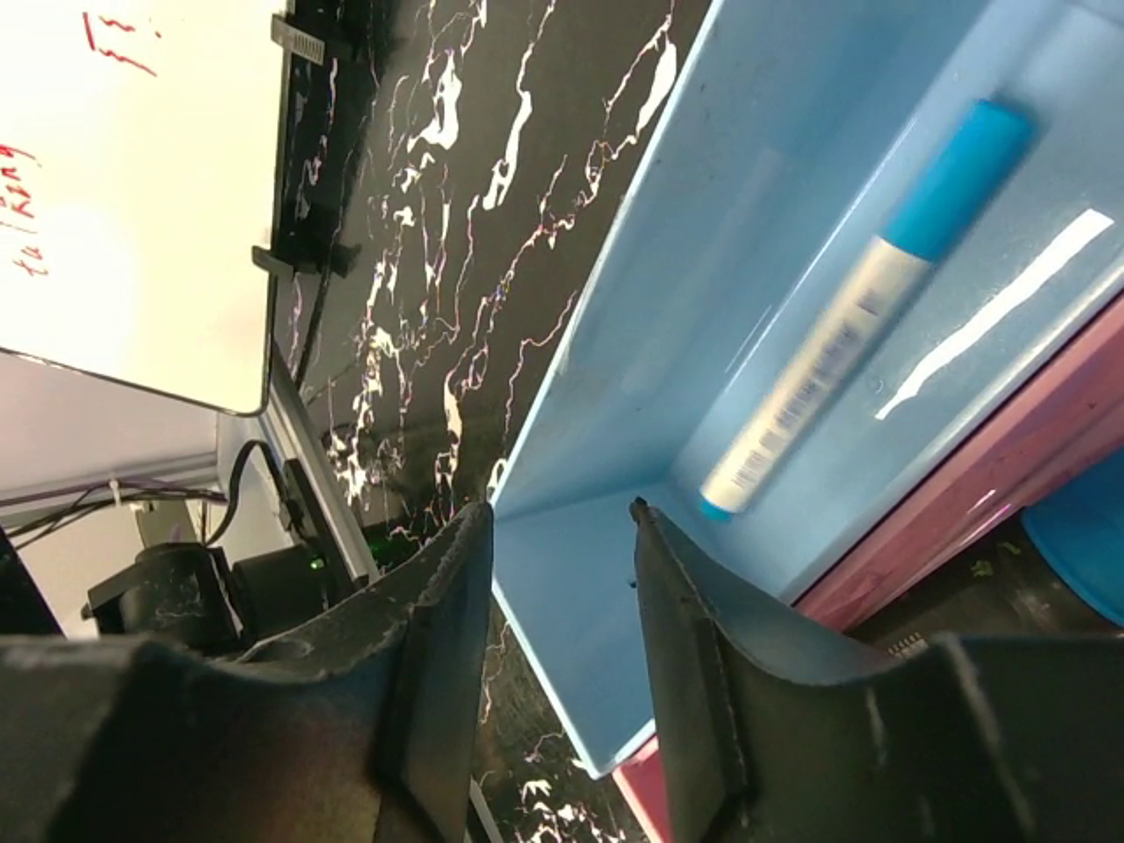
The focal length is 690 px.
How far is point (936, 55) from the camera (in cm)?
14.0
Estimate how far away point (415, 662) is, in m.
0.075
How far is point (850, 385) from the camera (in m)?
0.173
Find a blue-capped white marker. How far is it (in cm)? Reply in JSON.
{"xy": [989, 144], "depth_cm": 13.5}
